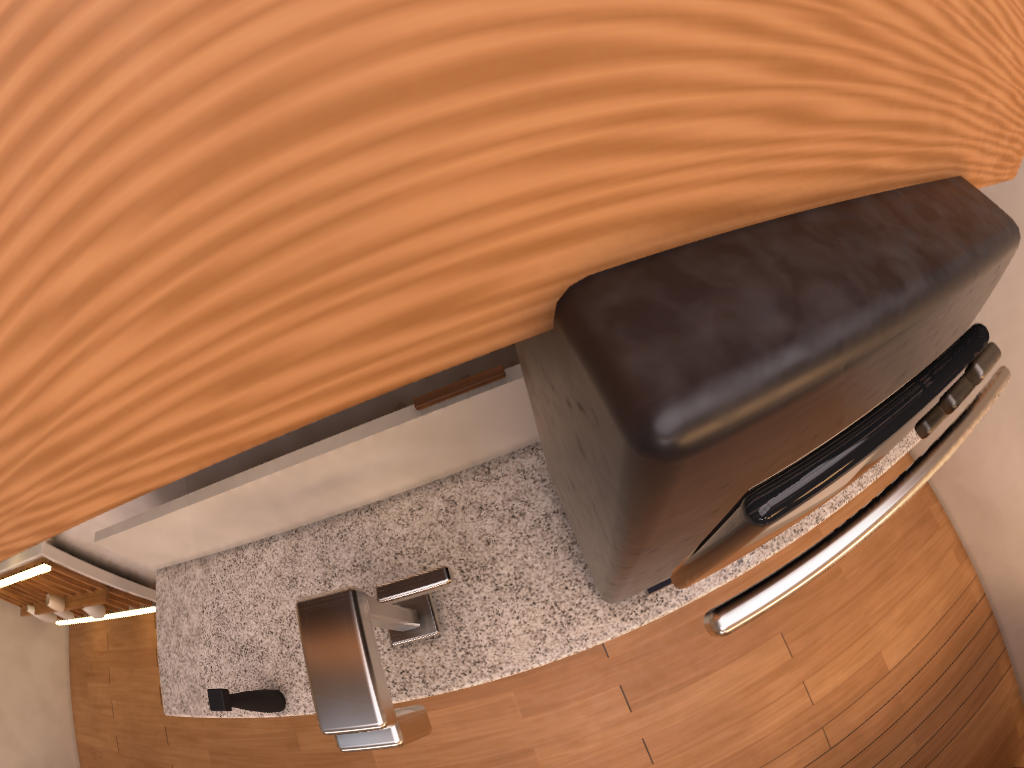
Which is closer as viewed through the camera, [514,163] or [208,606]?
[514,163]

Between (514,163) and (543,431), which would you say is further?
(543,431)

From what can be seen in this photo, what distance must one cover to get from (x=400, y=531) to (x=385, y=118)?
111.2cm

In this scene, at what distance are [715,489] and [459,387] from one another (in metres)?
0.693

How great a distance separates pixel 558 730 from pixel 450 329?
187.6 cm

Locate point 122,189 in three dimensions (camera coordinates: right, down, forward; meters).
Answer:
(-0.195, -0.098, 0.131)

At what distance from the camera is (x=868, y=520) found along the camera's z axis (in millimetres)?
304

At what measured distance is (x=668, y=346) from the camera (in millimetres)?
240

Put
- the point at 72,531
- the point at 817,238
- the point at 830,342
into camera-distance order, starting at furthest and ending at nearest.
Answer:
the point at 72,531 → the point at 817,238 → the point at 830,342

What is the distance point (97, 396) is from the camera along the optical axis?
205 mm

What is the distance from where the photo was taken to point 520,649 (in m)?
0.873

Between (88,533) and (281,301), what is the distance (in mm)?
2314

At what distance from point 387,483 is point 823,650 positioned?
200.9cm

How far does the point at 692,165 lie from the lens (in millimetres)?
238

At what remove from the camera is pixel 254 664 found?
0.903 m

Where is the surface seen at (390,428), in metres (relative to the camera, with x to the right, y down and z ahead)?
(-0.278, 0.102, 0.936)

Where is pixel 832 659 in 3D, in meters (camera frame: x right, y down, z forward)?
(1.466, 1.260, 1.241)

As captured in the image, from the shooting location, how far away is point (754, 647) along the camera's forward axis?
1.397 meters

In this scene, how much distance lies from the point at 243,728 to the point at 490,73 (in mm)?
2828

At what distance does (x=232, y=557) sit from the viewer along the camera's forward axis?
3.686ft

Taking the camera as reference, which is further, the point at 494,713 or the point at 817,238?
the point at 494,713

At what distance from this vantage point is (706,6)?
0.151m

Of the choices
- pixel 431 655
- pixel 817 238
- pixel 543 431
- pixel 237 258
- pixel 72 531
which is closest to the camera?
pixel 237 258
